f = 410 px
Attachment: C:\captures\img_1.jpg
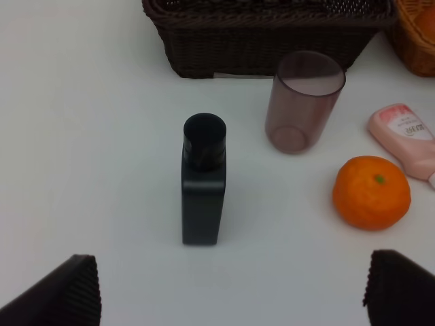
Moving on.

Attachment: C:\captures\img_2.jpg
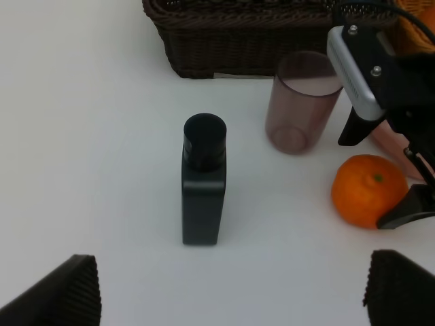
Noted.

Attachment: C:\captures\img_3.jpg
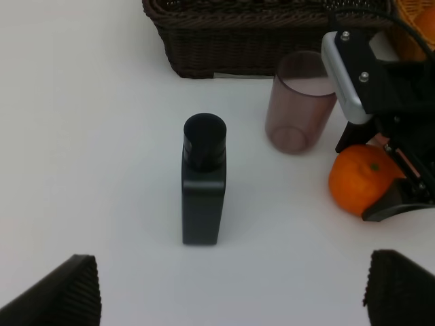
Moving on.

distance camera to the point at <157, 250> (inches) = 15.4
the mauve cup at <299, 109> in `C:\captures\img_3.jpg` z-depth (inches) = 15.7
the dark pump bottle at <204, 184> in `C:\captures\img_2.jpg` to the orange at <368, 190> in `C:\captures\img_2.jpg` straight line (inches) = 6.9
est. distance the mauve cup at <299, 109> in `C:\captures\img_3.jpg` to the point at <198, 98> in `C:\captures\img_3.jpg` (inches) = 6.3
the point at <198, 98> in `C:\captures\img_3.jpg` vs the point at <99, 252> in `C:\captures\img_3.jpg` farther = point at <198, 98> in `C:\captures\img_3.jpg`
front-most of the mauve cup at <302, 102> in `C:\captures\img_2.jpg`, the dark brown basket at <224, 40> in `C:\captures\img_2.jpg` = mauve cup
